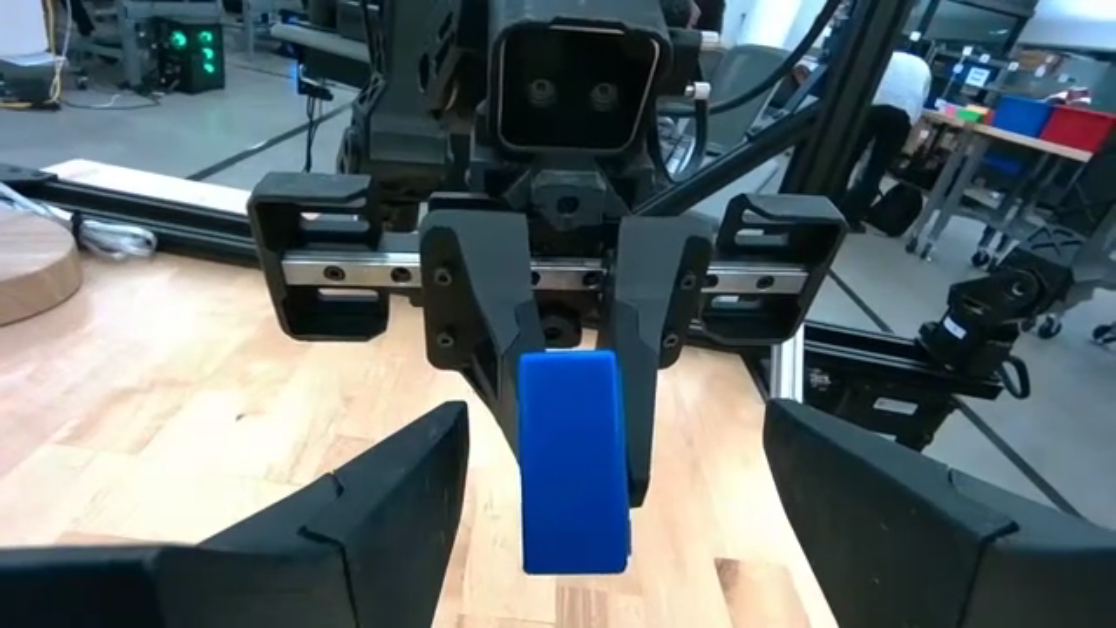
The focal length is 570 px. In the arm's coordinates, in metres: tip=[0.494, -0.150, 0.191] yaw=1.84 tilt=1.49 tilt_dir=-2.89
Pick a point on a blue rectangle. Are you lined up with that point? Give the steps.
Blue rectangle: at (571, 400)
Spot straight below the gripper: (614, 418)
Gap right in the picture ≈ -0.010 m
Gap up in the picture ≈ -0.001 m
Picture right, in the arm's axes = (cos(yaw), sin(yaw)) = (cos(1.84), sin(1.84)) = (-0.266, 0.964)
Picture up, in the arm's axes = (-sin(yaw), cos(yaw)) = (-0.964, -0.266)
Move = gap right × picture right + gap up × picture up = -0.010 × (-0.266, 0.964) + (-0.001) × (-0.964, -0.266) = (0.004, -0.009) m
Goal = tip + move = (0.494, -0.150) + (0.004, -0.009) = (0.498, -0.159) m
Distance to move = √(0.004² + (-0.009)²) = 0.010 m
Lined up (within 0.02 m)? 0.010 < 0.02, so yes
